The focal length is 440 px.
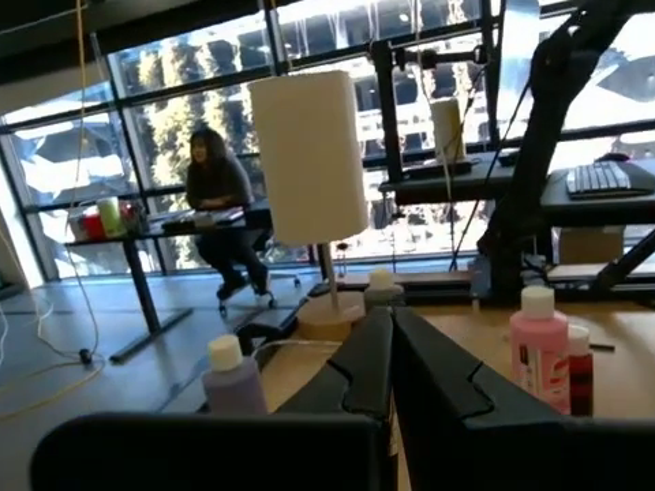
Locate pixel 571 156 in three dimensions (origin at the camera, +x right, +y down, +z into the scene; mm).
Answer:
(1705, -624, 3008)

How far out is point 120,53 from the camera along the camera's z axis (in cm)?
393.8

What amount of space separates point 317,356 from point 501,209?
37.3 centimetres

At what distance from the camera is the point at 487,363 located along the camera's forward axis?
584 mm

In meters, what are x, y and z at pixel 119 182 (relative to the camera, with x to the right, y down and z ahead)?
(-1.986, -0.605, 4.304)

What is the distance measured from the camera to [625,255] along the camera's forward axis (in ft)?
2.196

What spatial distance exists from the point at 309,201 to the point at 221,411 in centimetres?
35.8

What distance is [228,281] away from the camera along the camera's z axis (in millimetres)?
3340

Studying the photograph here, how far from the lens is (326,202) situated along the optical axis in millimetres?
667

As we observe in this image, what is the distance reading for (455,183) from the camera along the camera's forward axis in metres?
1.161

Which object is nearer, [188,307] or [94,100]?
[188,307]

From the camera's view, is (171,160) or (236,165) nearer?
(236,165)

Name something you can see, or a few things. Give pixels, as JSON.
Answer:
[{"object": "seated person", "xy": [224, 205]}]

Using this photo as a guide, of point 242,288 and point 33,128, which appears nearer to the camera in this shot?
point 242,288

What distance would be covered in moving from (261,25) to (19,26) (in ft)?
7.444

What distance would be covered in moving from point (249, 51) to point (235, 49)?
12.4cm

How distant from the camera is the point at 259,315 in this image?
308.6cm

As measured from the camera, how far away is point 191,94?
3.834m
